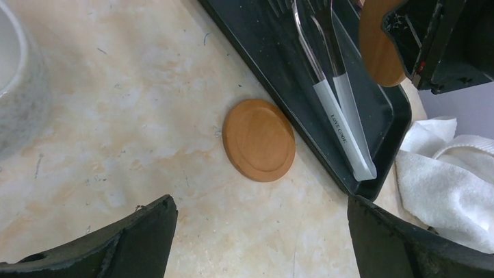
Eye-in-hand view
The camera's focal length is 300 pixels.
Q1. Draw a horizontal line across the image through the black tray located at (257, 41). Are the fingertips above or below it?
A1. Below

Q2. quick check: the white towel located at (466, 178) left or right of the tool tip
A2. Right

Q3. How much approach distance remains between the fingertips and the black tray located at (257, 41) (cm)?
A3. 25.0 cm

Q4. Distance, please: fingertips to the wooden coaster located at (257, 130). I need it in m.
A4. 0.173 m

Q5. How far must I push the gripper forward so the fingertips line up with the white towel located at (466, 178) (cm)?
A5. 17.4 cm

